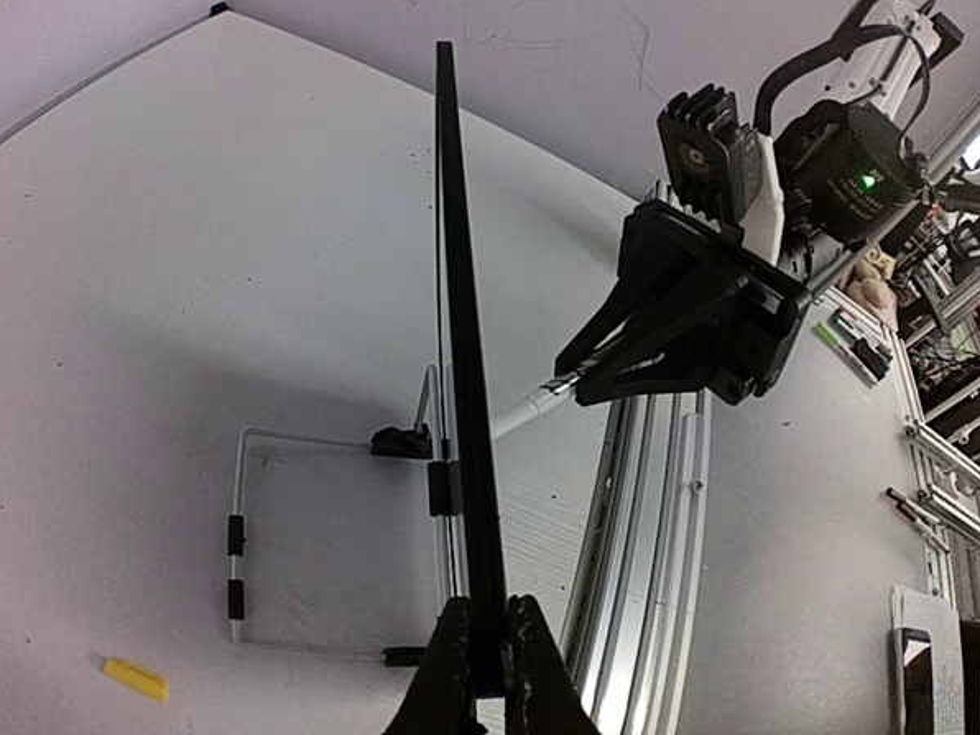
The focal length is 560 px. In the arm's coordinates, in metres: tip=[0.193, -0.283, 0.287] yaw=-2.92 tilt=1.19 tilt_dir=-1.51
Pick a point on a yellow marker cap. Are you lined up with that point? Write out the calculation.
Yellow marker cap: pixel (152, 684)
Going straight down, the gripper lands at: (335, 686)
Gap right in the image: about -0.116 m
Gap up in the image: about -0.022 m
Image right, in the arm's axes = (cos(yaw), sin(yaw)) = (cos(-2.92), sin(-2.92)) = (-0.976, -0.220)
Image up, in the arm's axes = (-sin(yaw), cos(yaw)) = (0.220, -0.976)
Move = gap right * image right + gap up * image up = -0.116 * (-0.976, -0.220) + (-0.022) * (0.220, -0.976) = (0.108, 0.047) m
Goal = tip + move = (0.193, -0.283) + (0.108, 0.047) = (0.301, -0.236) m
Distance to move = sqrt(0.108^2 + 0.047^2) = 0.118 m
Lined up (within 0.02 m)? 0.118 >= 0.02, so no
